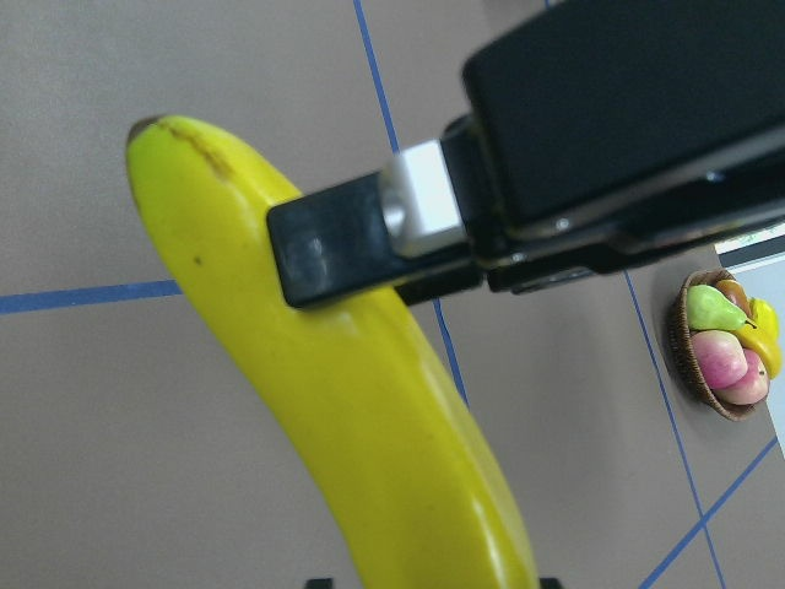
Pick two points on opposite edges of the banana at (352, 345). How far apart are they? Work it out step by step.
Actual span ≈ 3.8 cm
Edges: (264, 400), (408, 311)
Apparent span = √((408 − 264)² + (400 − 311)²) = 169 px
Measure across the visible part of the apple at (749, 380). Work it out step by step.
Actual span ≈ 8.4 cm
Edges: (733, 403), (762, 362)
Apparent span = √((762 − 733)² + (403 − 362)²) = 50 px
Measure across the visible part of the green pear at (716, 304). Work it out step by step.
Actual span ≈ 6.2 cm
Edges: (716, 290), (716, 329)
Apparent span = 329 − 290 = 39 px
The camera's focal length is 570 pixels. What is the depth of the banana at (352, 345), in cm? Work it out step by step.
Depth = focal length × actual span ÷ apparent span = 570 × 3.8 ÷ 169 = 12.8 cm
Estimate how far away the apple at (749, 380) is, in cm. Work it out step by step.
Depth = focal length × actual span ÷ apparent span = 570 × 8.4 ÷ 50 = 95.8 cm
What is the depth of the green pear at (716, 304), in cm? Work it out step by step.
Depth = focal length × actual span ÷ apparent span = 570 × 6.2 ÷ 39 = 90.6 cm
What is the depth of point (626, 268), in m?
0.129
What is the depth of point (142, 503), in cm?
32.7
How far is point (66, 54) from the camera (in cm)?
36.4
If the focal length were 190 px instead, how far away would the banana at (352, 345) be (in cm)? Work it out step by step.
Depth = focal length × actual span ÷ apparent span = 190 × 3.8 ÷ 169 = 4.3 cm
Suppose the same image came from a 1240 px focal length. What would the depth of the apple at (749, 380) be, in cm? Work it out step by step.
Depth = focal length × actual span ÷ apparent span = 1240 × 8.4 ÷ 50 = 208.3 cm
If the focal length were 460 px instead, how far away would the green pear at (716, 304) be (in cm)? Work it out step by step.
Depth = focal length × actual span ÷ apparent span = 460 × 6.2 ÷ 39 = 73.1 cm
